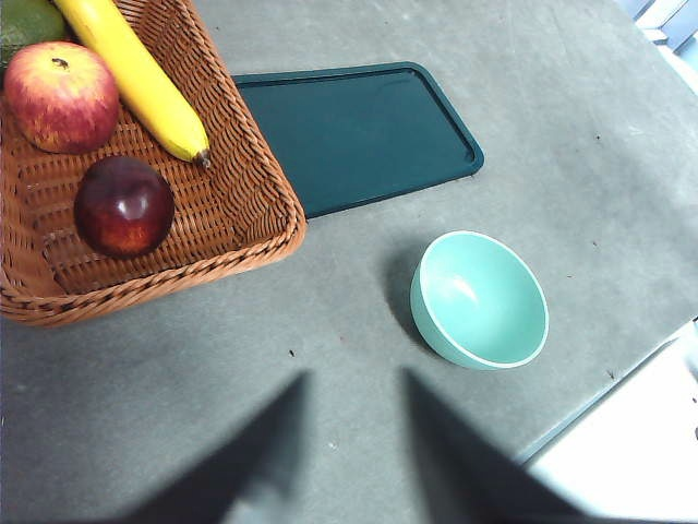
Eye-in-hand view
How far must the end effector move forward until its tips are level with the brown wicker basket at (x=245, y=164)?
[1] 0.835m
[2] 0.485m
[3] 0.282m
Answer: 3
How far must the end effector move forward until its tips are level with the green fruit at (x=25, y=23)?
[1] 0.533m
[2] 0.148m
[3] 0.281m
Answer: 3
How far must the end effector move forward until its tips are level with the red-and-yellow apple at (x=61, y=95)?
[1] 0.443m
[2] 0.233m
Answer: 2
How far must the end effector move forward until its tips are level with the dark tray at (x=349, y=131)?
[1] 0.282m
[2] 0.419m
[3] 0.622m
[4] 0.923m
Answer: 2
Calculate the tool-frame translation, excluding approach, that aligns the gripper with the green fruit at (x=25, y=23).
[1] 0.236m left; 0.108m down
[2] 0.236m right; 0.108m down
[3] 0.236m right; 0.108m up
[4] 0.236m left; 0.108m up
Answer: 4
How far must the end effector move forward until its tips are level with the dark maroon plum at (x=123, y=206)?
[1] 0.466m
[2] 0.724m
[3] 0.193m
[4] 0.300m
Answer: 3
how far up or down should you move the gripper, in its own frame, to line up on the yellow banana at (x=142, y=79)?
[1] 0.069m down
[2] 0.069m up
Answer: 2
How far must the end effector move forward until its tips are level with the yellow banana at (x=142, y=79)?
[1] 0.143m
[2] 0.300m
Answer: 2
